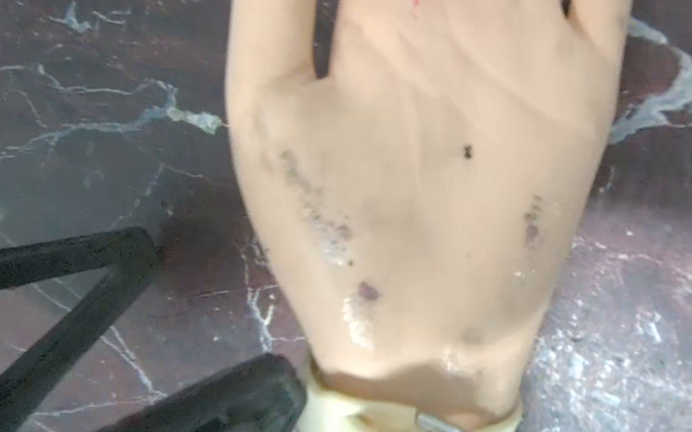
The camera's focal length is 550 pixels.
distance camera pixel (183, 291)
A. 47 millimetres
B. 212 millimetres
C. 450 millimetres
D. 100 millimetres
B

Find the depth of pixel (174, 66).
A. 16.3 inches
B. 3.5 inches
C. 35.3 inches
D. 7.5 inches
D

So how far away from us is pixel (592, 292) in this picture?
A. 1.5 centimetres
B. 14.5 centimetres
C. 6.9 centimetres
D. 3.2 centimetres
B

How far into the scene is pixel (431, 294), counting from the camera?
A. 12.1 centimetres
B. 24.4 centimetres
A

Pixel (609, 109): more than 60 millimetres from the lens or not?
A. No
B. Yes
B

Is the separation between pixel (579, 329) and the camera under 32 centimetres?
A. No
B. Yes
B

